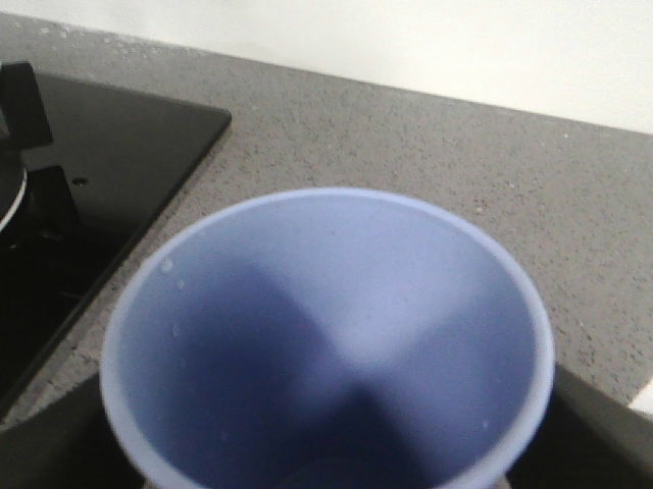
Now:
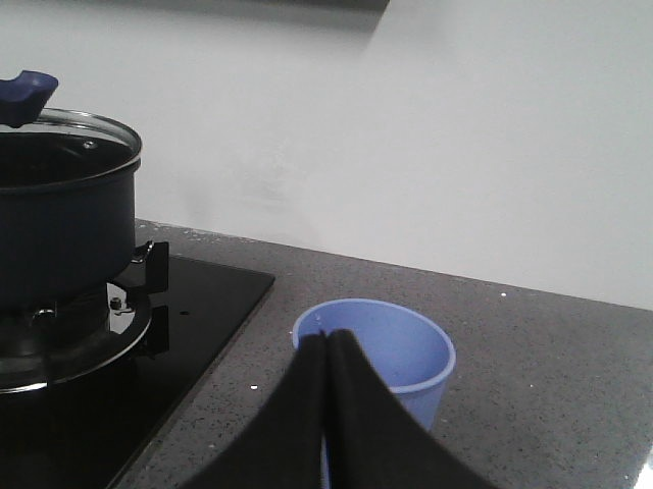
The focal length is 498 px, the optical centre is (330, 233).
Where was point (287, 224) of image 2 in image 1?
[253, 27]
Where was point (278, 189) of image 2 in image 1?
out of view
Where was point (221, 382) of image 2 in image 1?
hidden
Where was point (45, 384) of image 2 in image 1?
out of view
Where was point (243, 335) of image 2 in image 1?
[174, 217]
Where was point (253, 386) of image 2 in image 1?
hidden
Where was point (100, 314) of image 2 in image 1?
out of view
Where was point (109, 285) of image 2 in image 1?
out of view
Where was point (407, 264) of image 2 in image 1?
[429, 88]
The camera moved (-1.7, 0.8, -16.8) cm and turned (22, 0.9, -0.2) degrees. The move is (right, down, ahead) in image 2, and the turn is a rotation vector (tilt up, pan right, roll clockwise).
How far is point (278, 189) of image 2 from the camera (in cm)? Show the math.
Match in image 1: out of view, so can't triangulate
Depth by eye: about 61.1 cm
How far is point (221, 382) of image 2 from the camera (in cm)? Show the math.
Match in image 1: hidden, so can't triangulate
Depth by eye: about 37.2 cm
